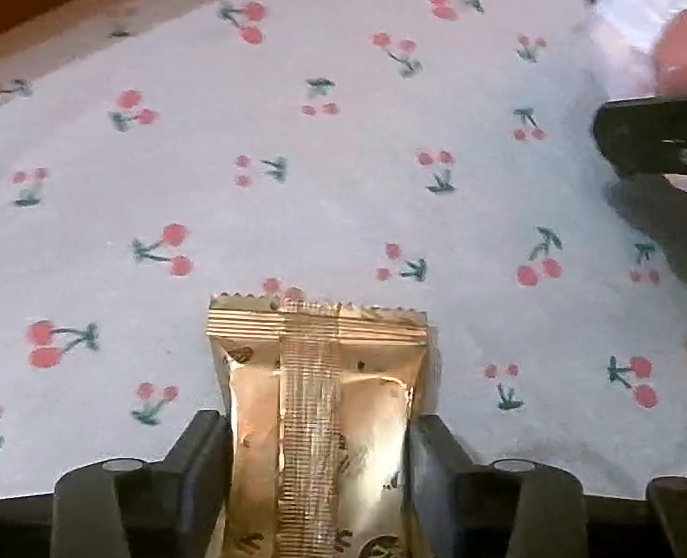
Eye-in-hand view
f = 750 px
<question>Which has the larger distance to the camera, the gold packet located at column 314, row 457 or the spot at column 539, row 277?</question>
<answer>The spot at column 539, row 277.</answer>
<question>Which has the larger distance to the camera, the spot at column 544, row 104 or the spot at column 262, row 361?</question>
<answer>The spot at column 544, row 104.</answer>
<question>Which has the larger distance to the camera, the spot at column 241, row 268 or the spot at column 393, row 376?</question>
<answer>The spot at column 241, row 268.</answer>
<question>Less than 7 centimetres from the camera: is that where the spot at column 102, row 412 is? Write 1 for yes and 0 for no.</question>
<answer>0</answer>
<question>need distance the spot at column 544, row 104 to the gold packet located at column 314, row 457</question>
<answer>13 centimetres or so.</answer>
